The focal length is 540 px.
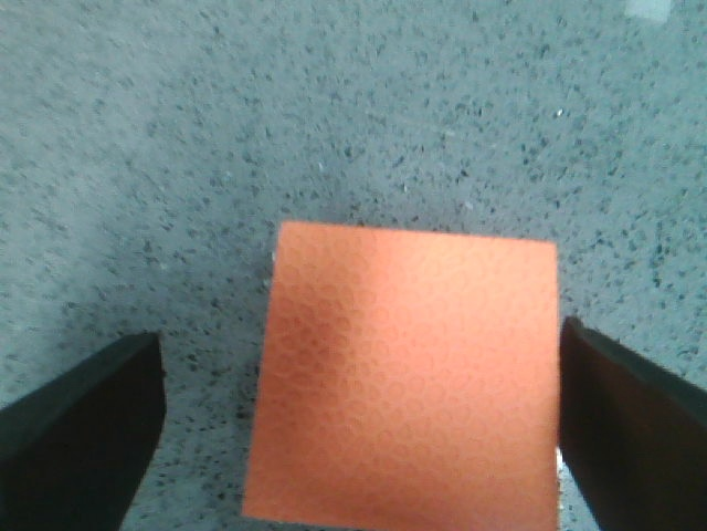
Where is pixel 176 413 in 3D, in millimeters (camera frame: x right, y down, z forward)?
(-55, 53, 170)

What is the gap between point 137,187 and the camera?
19.2cm

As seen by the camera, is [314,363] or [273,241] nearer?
[314,363]

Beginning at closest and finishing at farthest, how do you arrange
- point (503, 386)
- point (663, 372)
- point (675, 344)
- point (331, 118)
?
point (663, 372) → point (503, 386) → point (675, 344) → point (331, 118)

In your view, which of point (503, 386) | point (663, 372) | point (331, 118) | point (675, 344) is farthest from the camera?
point (331, 118)

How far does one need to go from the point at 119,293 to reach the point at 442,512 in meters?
0.128

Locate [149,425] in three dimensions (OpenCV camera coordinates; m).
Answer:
(-0.037, 0.033, 0.098)

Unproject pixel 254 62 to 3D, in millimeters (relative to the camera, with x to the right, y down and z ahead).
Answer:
(-38, -67, 205)

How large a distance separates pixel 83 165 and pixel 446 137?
130 mm

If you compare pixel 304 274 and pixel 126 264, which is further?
pixel 126 264

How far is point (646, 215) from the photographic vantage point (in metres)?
0.179

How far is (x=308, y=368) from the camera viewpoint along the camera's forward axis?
0.111 m

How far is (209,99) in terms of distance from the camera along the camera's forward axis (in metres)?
0.201

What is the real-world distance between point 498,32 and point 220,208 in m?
0.121

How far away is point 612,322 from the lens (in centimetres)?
17.0

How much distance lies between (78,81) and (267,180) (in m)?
0.085

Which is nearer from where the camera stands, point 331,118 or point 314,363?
point 314,363

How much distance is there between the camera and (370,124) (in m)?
0.194

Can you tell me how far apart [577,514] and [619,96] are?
137 mm

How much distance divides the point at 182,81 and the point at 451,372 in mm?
153

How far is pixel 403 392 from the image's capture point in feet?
0.354

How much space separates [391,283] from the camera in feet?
0.375

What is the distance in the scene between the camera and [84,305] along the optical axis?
181 mm
